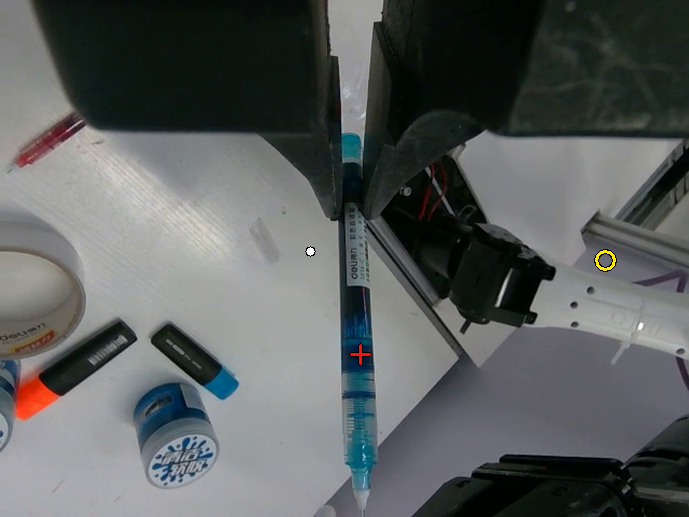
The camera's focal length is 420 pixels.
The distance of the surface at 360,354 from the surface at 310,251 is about 31.2 cm.
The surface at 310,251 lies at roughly 43.0 cm from the camera.
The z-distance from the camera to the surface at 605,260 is 67.7 cm.
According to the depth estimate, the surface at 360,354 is 12.2 cm from the camera.
